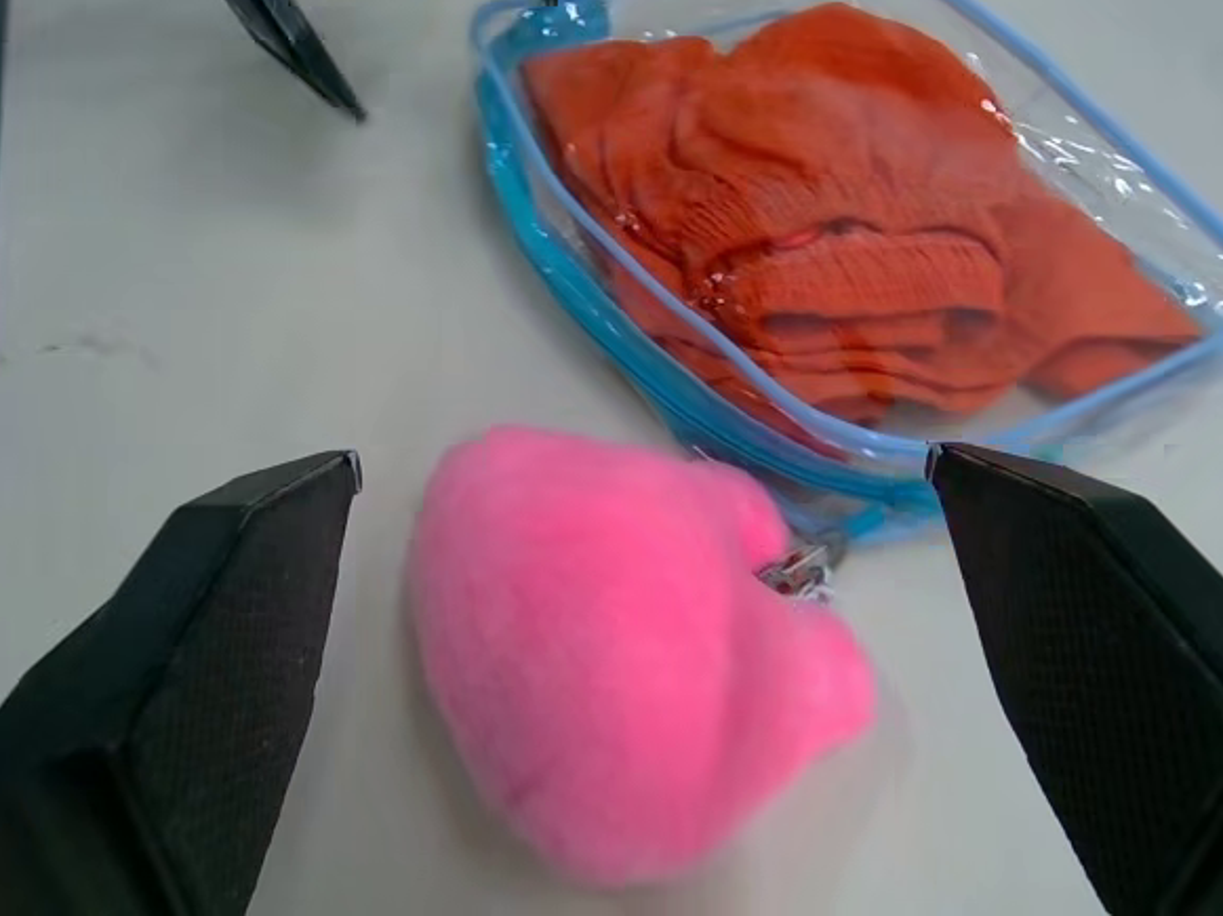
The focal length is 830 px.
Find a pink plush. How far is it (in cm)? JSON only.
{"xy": [632, 693], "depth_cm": 13.3}
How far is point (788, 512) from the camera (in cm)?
21.6
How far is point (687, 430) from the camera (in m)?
0.226
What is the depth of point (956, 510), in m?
0.098
